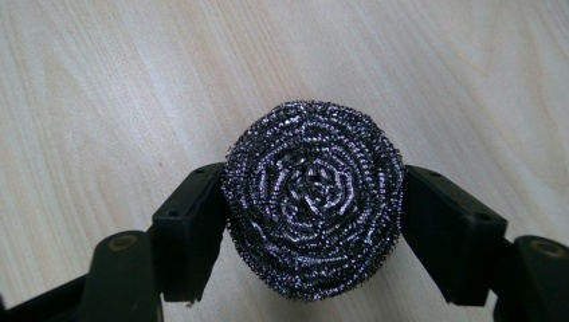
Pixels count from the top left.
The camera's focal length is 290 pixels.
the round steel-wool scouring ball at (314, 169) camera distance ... 8 cm
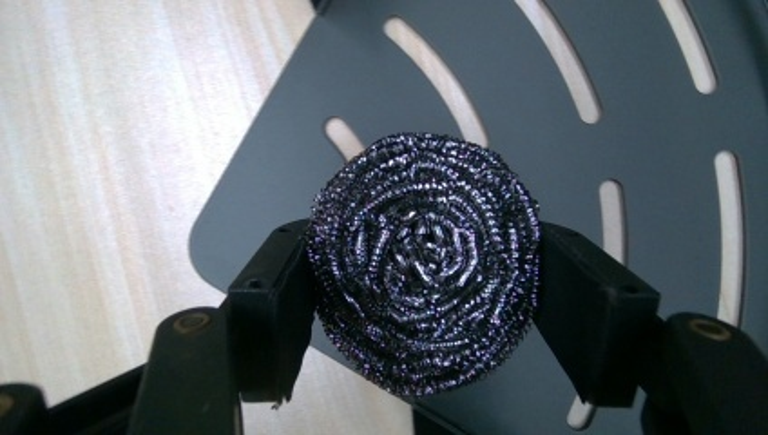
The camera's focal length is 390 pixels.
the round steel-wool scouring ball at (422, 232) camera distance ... 7 cm
